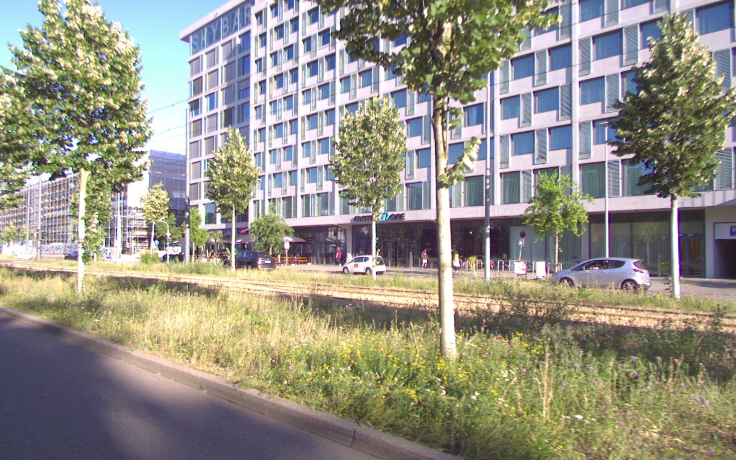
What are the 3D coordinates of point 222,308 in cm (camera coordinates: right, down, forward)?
(-282, 148, 937)

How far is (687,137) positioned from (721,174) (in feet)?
5.04

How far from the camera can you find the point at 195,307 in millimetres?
8771

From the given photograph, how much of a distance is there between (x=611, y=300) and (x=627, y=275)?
9236 millimetres

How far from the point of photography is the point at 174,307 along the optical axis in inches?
374

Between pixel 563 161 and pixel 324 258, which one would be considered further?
pixel 324 258

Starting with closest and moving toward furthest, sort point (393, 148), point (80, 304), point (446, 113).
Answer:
point (446, 113) < point (80, 304) < point (393, 148)

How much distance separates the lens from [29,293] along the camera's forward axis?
1189 cm

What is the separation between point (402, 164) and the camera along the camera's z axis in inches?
773

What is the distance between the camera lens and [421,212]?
4316 centimetres

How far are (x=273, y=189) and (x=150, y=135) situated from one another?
45227 millimetres

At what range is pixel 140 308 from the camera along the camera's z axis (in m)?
9.17

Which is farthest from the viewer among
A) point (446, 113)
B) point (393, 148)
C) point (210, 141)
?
point (210, 141)

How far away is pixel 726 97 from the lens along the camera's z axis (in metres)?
12.5

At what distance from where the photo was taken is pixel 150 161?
490 inches

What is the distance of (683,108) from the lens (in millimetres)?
13966

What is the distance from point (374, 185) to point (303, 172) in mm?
33946

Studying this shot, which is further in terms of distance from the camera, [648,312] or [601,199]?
[601,199]

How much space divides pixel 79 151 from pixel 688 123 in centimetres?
1492

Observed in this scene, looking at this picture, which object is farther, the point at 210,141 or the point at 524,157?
the point at 210,141

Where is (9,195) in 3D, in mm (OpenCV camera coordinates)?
(-14172, -1342, 18588)

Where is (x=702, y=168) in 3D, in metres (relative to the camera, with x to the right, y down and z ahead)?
(8.14, -1.44, 12.75)

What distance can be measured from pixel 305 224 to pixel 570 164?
2713 centimetres
